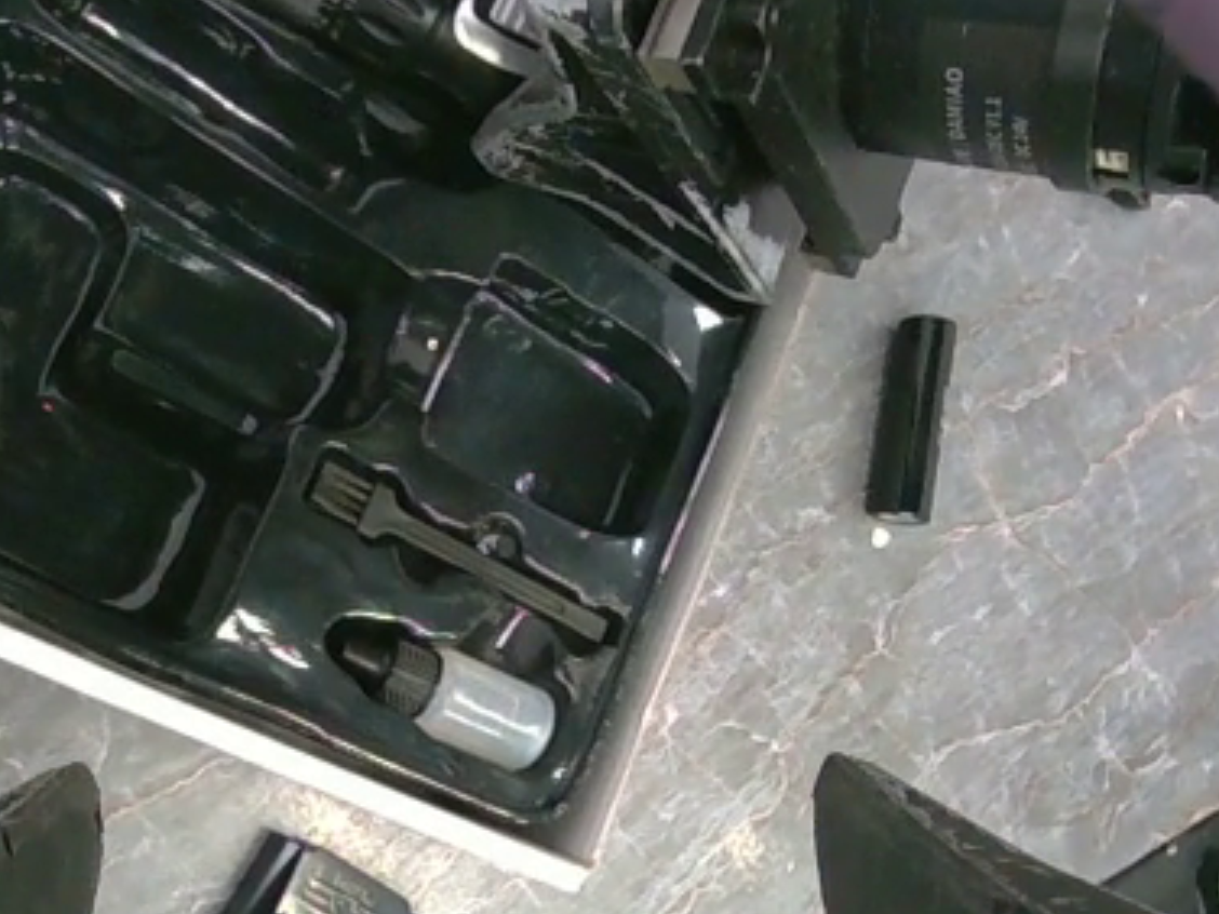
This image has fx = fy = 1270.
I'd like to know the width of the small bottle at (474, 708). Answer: Approx. 0.020 m.
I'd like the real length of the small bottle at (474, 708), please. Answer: Approx. 0.056 m.
